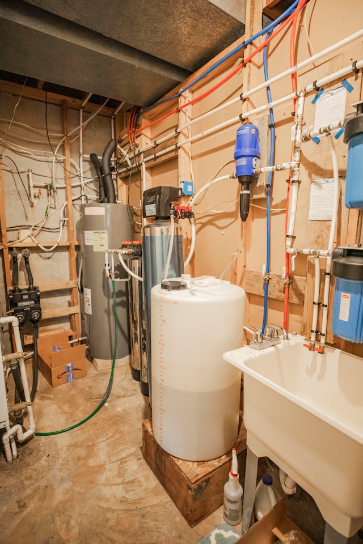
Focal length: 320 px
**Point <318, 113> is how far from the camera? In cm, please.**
147 cm

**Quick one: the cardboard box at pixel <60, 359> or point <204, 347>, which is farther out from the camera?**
the cardboard box at pixel <60, 359>

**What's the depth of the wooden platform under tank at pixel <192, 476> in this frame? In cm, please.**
140 cm

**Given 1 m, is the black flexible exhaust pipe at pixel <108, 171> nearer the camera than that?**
nope

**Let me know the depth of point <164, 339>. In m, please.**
1.44 m

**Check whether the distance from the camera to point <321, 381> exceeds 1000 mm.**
yep

